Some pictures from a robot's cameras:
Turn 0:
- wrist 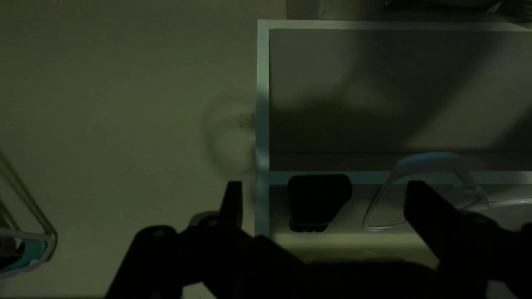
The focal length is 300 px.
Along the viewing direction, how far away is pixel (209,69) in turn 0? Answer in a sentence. It's 0.697 m away.
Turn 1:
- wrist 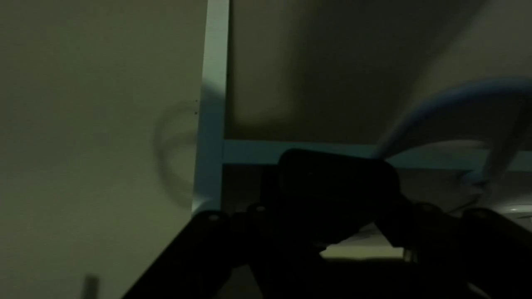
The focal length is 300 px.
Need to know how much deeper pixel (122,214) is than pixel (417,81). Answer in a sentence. I'd say 0.103 m.
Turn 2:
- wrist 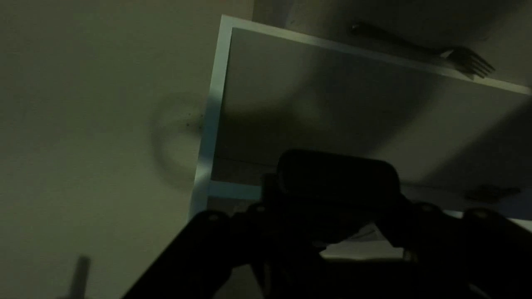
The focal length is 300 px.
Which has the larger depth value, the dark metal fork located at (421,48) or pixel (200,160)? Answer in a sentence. I think the dark metal fork located at (421,48).
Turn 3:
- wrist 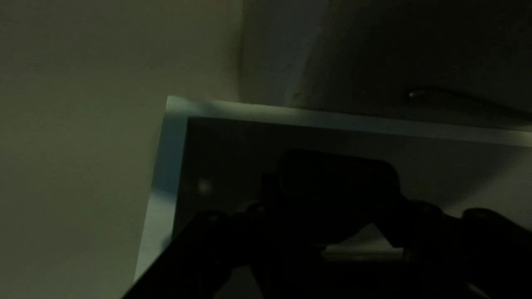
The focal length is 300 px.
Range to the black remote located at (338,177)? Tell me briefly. 0.131 m or so.
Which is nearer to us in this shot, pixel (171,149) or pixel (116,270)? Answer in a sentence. Pixel (171,149) is nearer.
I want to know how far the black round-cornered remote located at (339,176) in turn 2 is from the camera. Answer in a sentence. The depth is 0.132 m.
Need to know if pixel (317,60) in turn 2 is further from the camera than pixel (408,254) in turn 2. yes
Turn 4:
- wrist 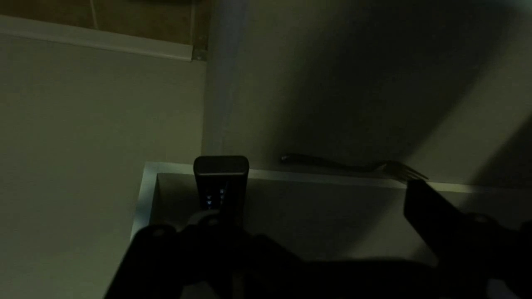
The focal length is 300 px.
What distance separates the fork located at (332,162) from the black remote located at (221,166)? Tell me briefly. roughly 0.129 m
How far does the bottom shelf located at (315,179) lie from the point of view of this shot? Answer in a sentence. The camera is 0.352 m from the bottom shelf located at (315,179).
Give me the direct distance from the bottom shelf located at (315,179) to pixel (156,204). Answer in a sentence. I get 0.176 m.
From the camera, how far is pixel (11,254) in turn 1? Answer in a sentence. That's 0.465 m.
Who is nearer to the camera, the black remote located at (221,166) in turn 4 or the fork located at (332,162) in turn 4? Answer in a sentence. The black remote sits closer.
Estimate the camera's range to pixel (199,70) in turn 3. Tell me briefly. Roughly 0.674 m from the viewpoint.
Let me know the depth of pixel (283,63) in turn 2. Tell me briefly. Depth: 0.372 m.
